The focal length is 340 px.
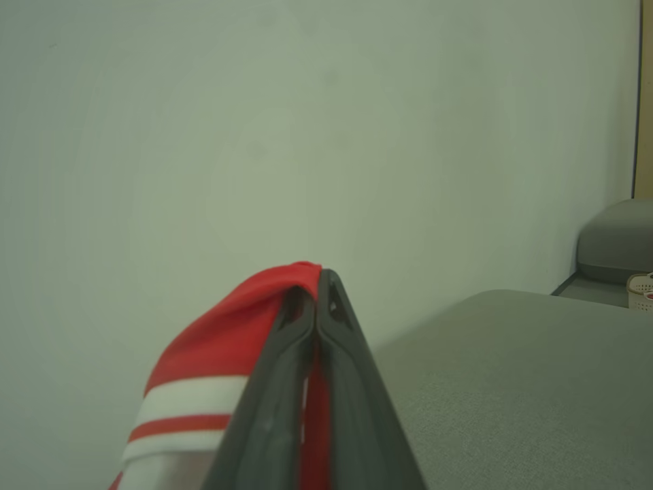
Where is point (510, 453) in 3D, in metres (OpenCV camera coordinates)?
(0.200, 0.226, 0.334)

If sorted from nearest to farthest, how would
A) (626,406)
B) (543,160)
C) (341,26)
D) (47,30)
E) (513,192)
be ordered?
(47,30)
(626,406)
(341,26)
(513,192)
(543,160)

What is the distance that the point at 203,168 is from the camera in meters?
0.430

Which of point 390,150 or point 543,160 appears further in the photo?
point 543,160

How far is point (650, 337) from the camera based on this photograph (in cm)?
51.5

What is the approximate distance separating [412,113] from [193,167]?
16.08 inches

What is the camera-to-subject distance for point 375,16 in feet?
1.792

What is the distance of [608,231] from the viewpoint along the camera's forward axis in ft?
4.533

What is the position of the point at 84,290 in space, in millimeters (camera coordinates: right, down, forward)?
(-274, 51, 371)

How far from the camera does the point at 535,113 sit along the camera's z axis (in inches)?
35.54

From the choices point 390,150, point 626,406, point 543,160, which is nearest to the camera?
point 626,406

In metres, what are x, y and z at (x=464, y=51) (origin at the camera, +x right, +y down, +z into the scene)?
(0.278, -0.389, 0.686)

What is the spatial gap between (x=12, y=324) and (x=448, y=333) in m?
0.649

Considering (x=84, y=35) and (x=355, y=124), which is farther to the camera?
(x=355, y=124)

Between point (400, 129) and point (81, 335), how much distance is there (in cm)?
57.2

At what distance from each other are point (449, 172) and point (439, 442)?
53.4 cm

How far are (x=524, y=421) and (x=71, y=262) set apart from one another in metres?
0.555

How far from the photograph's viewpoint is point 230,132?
0.446 metres

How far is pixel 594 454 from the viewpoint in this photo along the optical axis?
12.54 inches

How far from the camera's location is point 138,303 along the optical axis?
0.404m

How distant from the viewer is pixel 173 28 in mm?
393

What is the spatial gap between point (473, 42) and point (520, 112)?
251 mm
